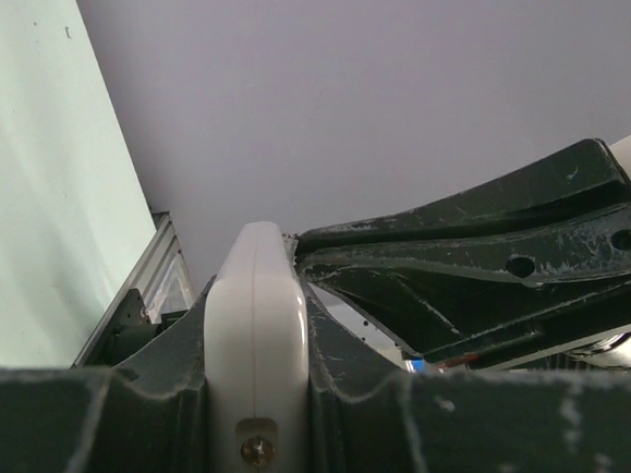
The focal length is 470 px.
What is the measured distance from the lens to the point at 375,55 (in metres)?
0.683

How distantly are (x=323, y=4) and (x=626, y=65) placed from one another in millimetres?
438

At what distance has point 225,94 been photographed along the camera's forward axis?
702 mm

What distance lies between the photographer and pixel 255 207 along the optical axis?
31.04 inches

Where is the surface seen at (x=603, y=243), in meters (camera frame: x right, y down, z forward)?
(0.098, 0.002, 0.171)

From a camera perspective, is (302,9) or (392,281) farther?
(302,9)

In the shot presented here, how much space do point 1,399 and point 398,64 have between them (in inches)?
28.40

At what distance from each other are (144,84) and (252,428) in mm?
718

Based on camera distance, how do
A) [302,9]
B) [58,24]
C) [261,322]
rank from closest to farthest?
[261,322] → [58,24] → [302,9]

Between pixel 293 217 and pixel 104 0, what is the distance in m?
0.436

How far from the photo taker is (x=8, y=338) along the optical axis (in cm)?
38.3

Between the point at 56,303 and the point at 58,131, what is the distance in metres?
0.196

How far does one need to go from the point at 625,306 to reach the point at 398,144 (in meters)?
0.587

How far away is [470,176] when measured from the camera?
2.525 feet

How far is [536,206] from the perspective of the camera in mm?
182

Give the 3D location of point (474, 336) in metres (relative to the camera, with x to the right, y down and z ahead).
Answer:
(0.064, 0.040, 0.198)

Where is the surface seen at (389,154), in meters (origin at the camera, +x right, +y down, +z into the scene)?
(0.115, -0.130, 0.751)

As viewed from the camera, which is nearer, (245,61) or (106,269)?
(106,269)

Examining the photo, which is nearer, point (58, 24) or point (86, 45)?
point (58, 24)

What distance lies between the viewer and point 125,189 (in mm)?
657

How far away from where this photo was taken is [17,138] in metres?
0.432

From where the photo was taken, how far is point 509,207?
184mm

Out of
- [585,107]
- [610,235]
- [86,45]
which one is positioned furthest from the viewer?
[585,107]
